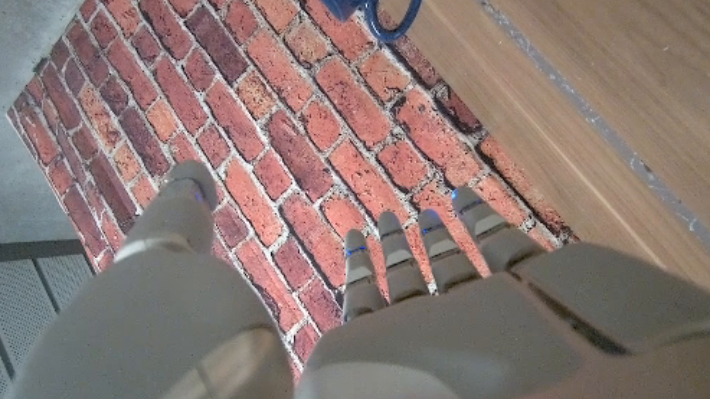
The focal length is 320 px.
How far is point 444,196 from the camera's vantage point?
21.63 inches

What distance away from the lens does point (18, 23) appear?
80.7 cm

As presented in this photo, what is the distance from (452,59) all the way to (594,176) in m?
0.230

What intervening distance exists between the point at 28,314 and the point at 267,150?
4.261ft

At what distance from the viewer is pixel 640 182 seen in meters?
0.264

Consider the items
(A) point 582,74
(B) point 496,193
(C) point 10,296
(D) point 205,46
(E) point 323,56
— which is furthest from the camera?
(C) point 10,296

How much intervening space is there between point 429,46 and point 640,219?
1.135 feet

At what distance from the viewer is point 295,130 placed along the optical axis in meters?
0.636

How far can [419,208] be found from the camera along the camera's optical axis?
558 millimetres

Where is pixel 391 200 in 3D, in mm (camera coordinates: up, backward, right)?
(-4, -574, 63)

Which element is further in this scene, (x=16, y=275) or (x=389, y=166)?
(x=16, y=275)

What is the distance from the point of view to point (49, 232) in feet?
4.530

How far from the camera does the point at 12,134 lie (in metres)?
0.991

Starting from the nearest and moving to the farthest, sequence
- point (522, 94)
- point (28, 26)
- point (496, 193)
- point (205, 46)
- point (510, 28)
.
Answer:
point (510, 28), point (522, 94), point (496, 193), point (205, 46), point (28, 26)

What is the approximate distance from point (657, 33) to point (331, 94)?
19.70 inches

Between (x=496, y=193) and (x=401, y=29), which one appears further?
(x=496, y=193)

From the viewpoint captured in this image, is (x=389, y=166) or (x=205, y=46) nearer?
(x=389, y=166)

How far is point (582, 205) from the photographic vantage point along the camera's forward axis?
395 mm

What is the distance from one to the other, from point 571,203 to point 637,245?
9.8 centimetres

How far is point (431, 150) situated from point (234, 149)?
401 millimetres

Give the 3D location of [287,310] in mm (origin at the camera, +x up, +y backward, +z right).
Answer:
(-201, -615, -134)

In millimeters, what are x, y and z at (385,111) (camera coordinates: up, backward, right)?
(143, -589, 53)

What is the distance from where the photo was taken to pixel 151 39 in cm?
75.4
